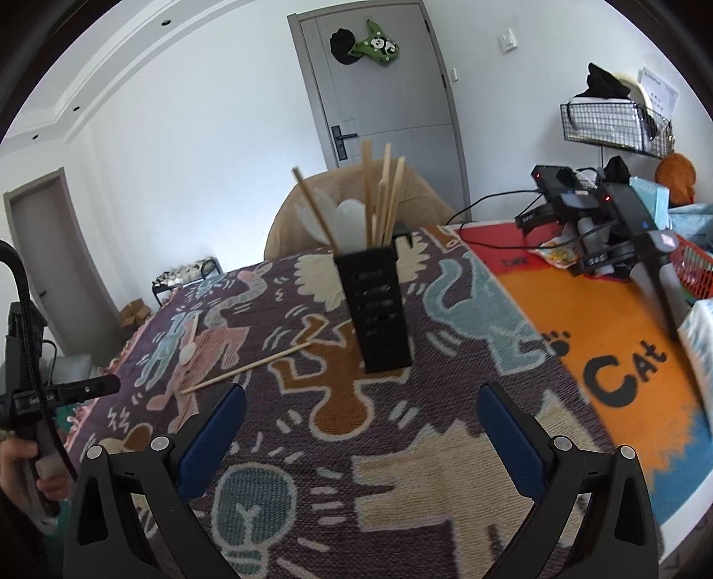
Q1. Can you tell how far the black holder at [379, 307] is from the camera (metres)? Number only.
A1. 0.223

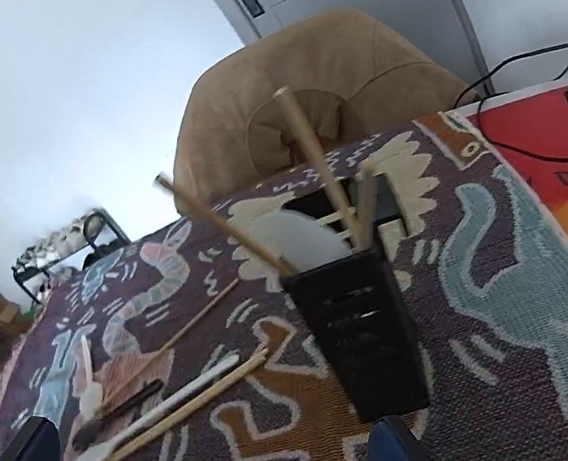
Q2. Can you tell how far the white spoon at [307, 236] is from the camera (metres)? Number only.
A2. 0.181

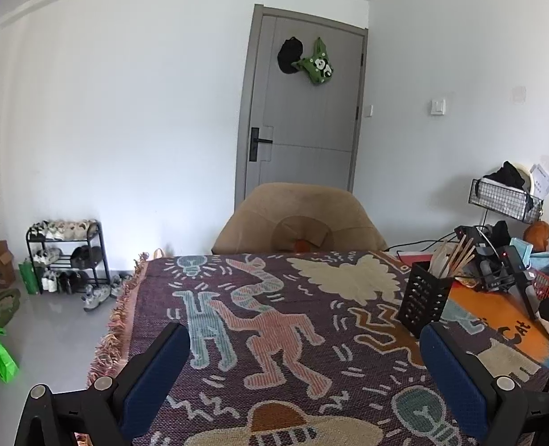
Q3. Can you tell how far the colorful blanket at [283, 335] is from the camera (metres)? Number only.
A3. 0.425

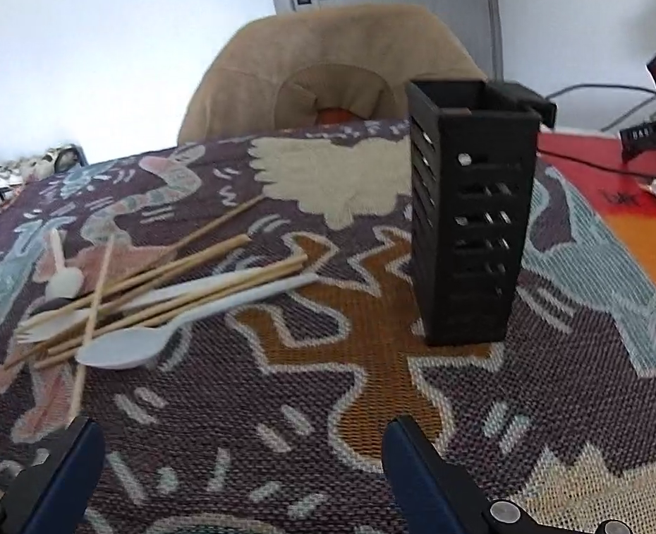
Q4. Can you tell how far the surface at [17, 325] is from the camera (metres)? Number only.
A4. 0.269

